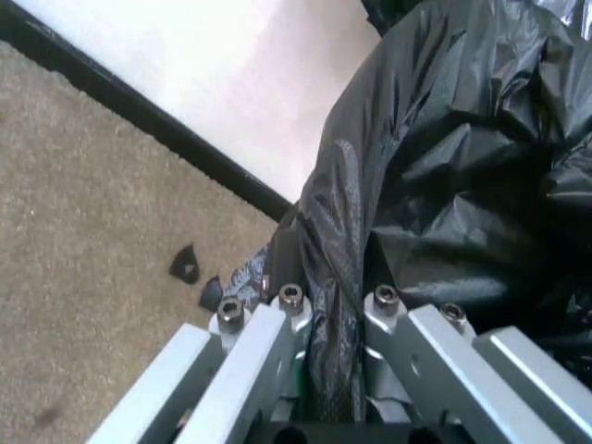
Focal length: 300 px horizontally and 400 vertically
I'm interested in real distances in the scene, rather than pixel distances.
the spot at (115,263) to the spot at (240,172) straight line = 0.225 meters
the spot at (79,334) camera depth = 0.349 meters
the spot at (240,172)/the spot at (115,263) farther from lens = The spot at (240,172)
